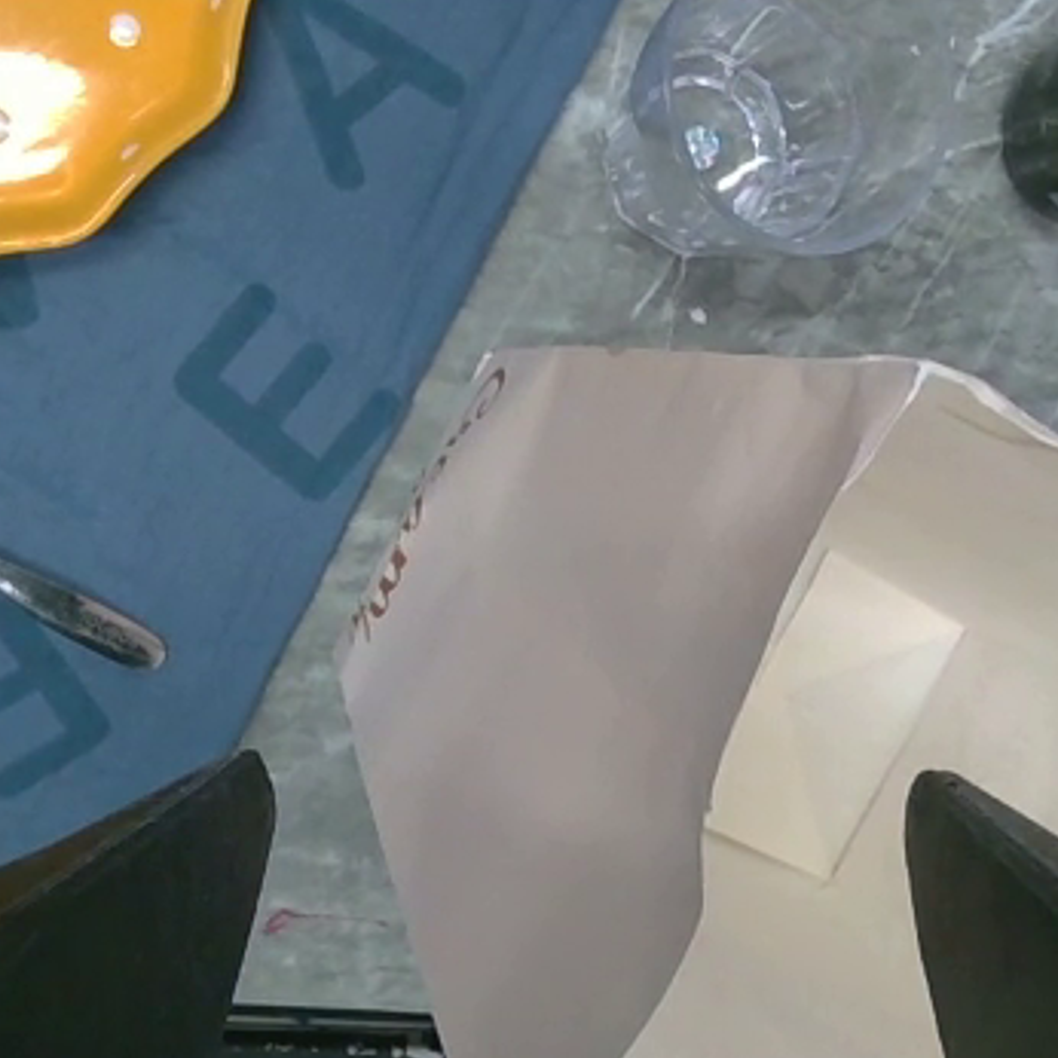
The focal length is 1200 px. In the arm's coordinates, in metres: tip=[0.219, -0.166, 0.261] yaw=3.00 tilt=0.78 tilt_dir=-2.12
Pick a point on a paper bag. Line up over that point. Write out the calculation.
Paper bag: at (692, 600)
Going straight down, the gripper lands at: (336, 567)
Gap right in the image: about 0.022 m
Gap up in the image: about 0.019 m (as if seen from straight overhead; perspective puts the point's pixel below the landing spot)
Image right, in the arm's axes = (cos(yaw), sin(yaw)) = (cos(3.00), sin(3.00)) = (-0.990, 0.141)
Image up, in the arm's axes = (-sin(yaw), cos(yaw)) = (-0.141, -0.990)
Move = gap right * image right + gap up * image up = 0.022 * (-0.990, 0.141) + 0.019 * (-0.141, -0.990) = (-0.024, -0.016) m
New position = tip + move = (0.219, -0.166) + (-0.024, -0.016) = (0.195, -0.182) m
Length of the move = sqrt((-0.024)^2 + (-0.016)^2) = 0.029 m
Lined up already (within 0.02 m)? 0.029 >= 0.02, so no
